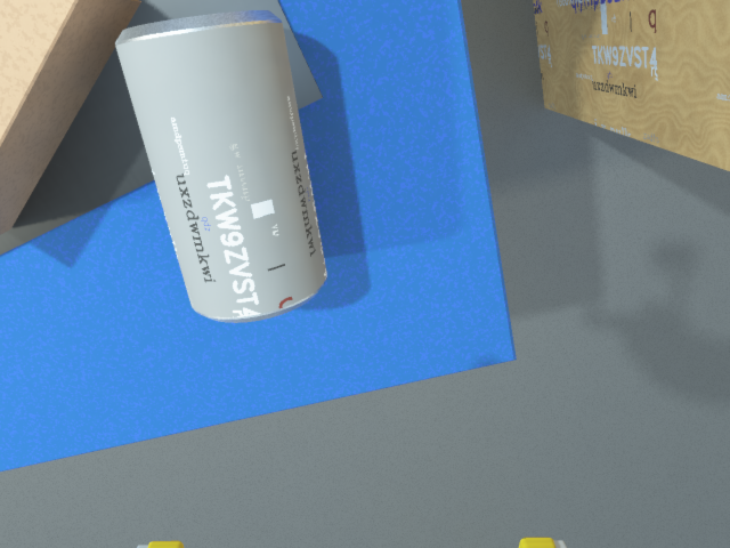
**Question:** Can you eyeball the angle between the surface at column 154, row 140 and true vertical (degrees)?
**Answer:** 48

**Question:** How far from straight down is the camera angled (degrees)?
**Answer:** 23

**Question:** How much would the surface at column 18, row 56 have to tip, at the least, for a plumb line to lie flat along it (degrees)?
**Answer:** 90

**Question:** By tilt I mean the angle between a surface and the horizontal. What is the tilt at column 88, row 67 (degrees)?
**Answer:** 90

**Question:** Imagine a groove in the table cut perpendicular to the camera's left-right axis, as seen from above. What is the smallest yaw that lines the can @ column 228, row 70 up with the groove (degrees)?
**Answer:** 5

